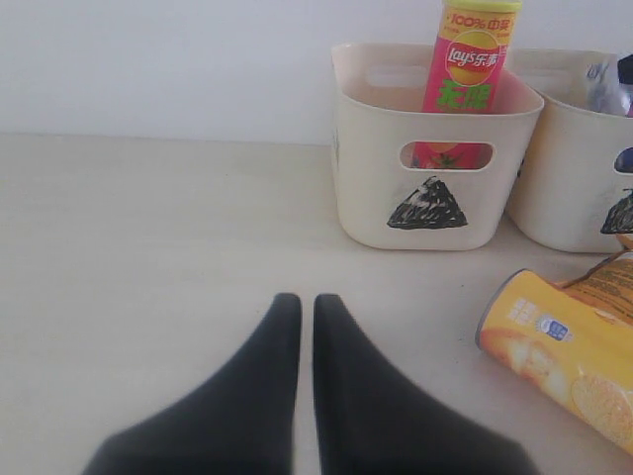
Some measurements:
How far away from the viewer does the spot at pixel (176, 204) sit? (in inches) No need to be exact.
Approximately 20 inches
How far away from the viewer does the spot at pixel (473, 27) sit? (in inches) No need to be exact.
Approximately 17 inches
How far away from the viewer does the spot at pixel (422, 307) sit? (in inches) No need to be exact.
Approximately 15 inches
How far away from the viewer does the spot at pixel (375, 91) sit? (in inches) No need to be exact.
Approximately 24 inches
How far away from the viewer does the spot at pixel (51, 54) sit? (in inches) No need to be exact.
Approximately 23 inches
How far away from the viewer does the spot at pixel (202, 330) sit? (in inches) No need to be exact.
Approximately 14 inches
